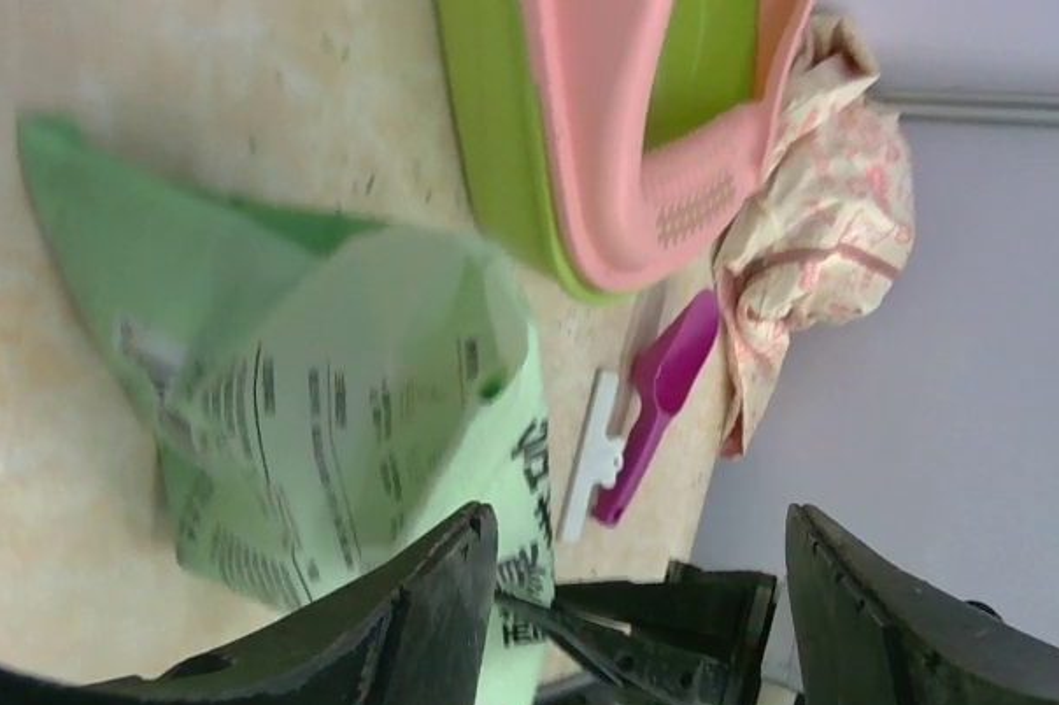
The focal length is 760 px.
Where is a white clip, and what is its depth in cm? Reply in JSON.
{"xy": [598, 451], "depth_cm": 65.2}
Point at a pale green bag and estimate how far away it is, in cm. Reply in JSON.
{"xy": [314, 337], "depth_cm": 24.6}
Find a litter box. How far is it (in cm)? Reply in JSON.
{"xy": [614, 92], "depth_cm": 36.6}
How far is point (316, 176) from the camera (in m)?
0.366
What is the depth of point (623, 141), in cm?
38.3
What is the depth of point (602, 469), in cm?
66.0
